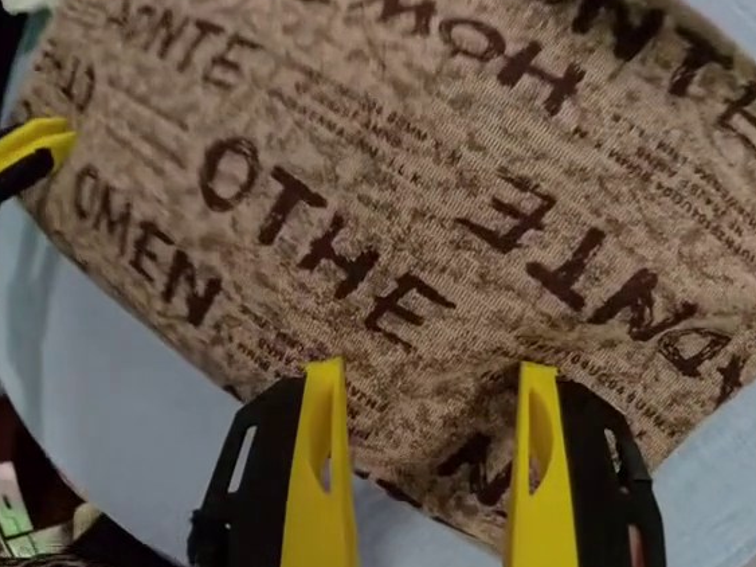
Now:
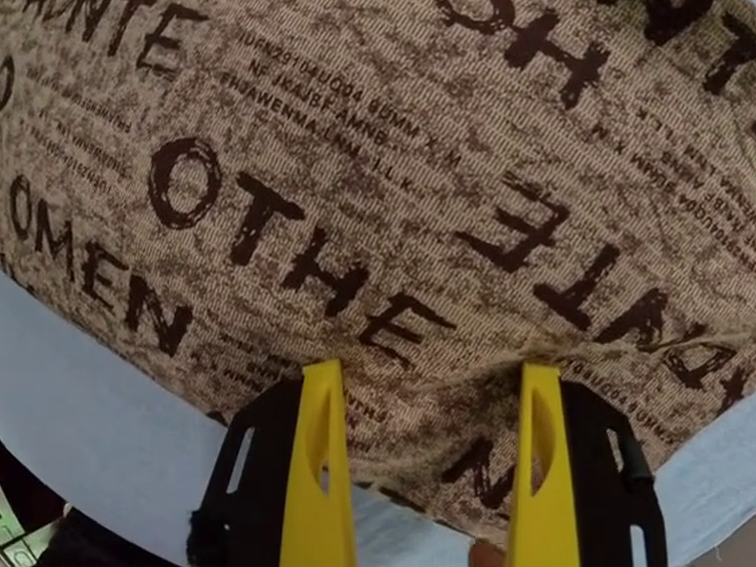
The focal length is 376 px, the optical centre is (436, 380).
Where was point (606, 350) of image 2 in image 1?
[601, 336]
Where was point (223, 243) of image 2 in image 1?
[254, 225]
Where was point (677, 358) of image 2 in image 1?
[672, 346]
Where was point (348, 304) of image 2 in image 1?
[357, 285]
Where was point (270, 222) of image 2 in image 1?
[295, 209]
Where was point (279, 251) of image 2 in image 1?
[300, 235]
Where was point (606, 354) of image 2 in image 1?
[601, 342]
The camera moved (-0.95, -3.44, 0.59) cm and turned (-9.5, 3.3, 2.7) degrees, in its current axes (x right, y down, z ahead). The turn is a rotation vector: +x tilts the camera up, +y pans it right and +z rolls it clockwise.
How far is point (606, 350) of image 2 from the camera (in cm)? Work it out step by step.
Match in image 1: (601, 336)
Lens distortion: too large to triangulate
Estimated depth ≈ 14.7 cm
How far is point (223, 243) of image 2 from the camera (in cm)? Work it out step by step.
Match in image 1: (254, 225)
Lens distortion: too large to triangulate
Estimated depth ≈ 12.4 cm
